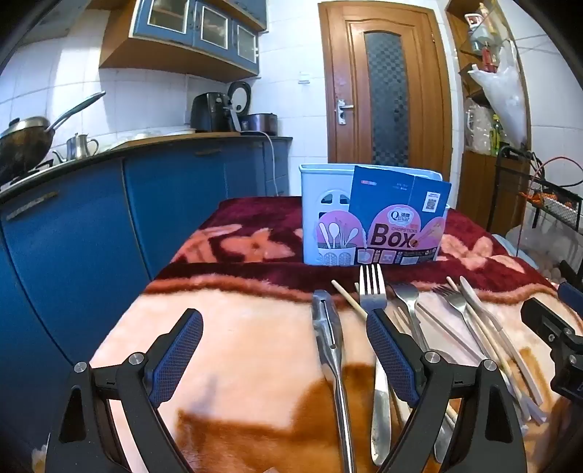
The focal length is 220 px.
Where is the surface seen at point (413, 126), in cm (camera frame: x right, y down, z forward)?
(81.4, -79.1, 112.2)

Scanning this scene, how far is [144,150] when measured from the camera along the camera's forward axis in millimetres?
504

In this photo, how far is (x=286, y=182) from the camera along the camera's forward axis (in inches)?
61.52

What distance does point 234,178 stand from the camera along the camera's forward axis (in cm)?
96.6

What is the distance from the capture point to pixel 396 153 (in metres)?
1.248

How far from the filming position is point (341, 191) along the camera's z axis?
21.8 cm

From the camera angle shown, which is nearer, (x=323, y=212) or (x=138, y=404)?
(x=138, y=404)

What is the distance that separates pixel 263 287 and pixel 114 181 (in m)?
0.527

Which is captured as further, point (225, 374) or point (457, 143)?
point (457, 143)

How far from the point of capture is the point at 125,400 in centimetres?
4.3

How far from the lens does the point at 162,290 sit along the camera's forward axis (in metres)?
0.219

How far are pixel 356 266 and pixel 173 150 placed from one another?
0.662 meters

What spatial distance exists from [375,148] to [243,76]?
1.080 meters

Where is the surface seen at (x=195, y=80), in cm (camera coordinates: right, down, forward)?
(-60.5, -112.3, 109.8)

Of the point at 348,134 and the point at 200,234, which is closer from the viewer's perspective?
the point at 200,234

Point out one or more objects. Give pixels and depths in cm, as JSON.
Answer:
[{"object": "metal peeler", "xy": [328, 335], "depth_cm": 15.4}, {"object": "white utensil box", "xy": [328, 215], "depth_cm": 22.8}]

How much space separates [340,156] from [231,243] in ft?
4.260

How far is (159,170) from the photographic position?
22.79 inches
